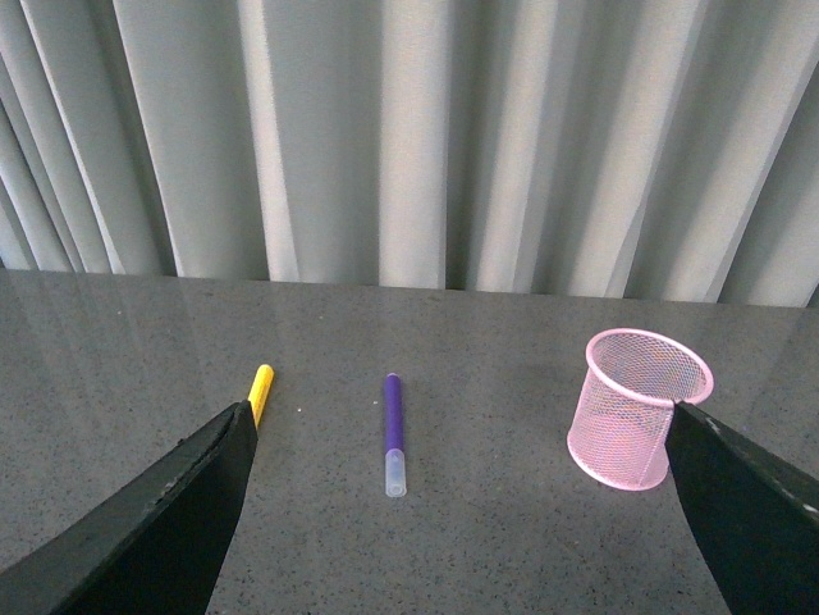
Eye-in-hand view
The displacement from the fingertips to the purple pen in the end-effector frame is 2.2 cm to the left, 23.1 cm down and 25.0 cm forward.
